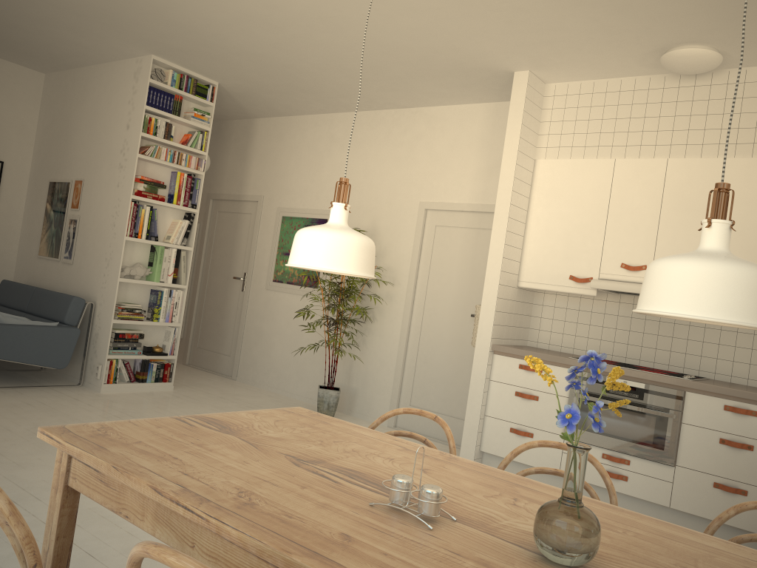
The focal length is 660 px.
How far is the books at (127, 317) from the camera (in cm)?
573.4
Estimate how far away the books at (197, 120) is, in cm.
610.4
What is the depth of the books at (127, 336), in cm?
576.1
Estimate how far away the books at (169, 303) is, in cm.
603.3
